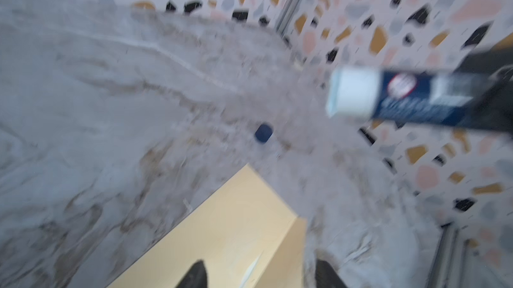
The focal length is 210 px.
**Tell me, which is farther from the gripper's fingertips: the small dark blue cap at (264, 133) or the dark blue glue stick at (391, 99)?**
the small dark blue cap

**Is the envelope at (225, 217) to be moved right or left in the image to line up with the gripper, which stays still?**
right

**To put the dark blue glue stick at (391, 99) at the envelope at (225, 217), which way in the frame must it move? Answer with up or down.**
down

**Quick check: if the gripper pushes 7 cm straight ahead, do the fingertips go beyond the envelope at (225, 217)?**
no

